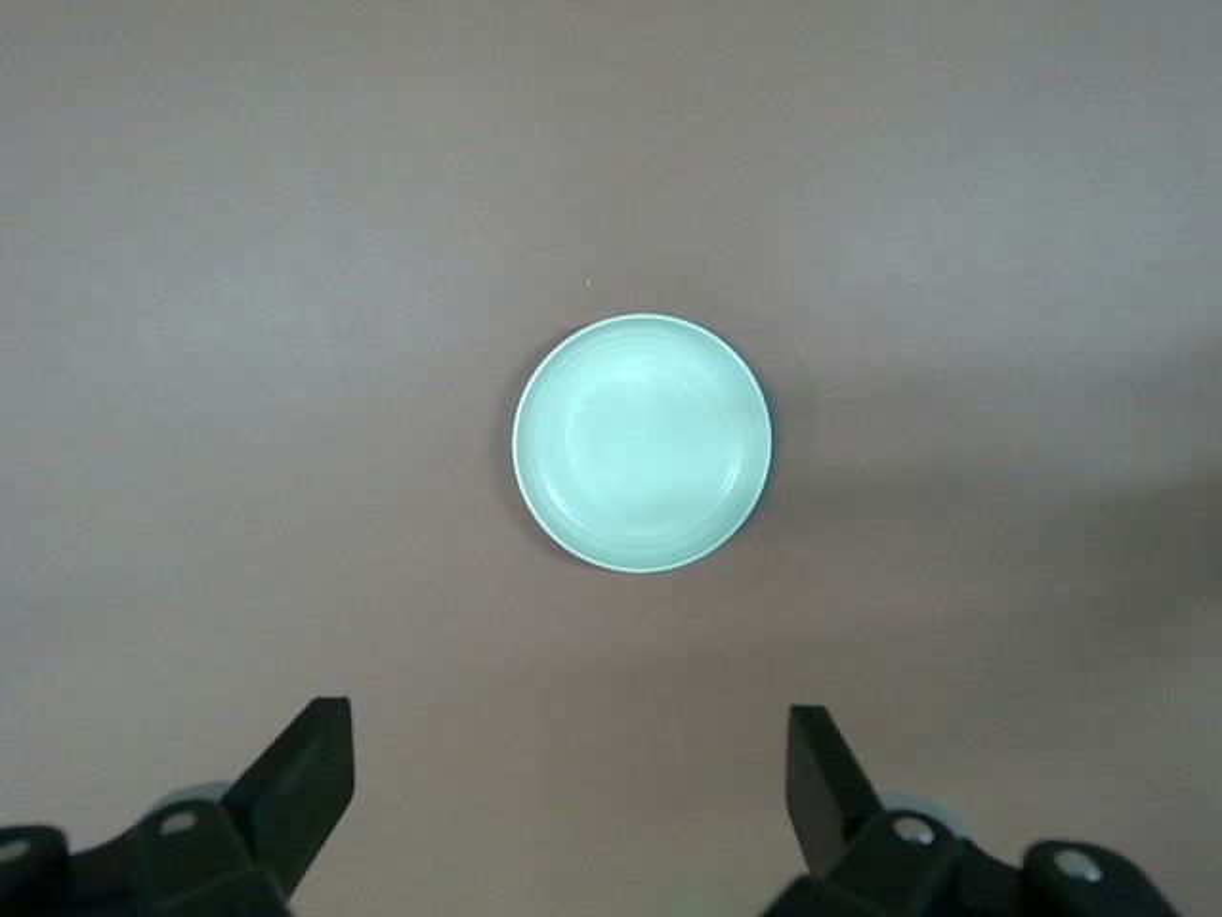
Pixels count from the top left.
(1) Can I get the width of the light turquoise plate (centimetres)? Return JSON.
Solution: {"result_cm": 17.8}
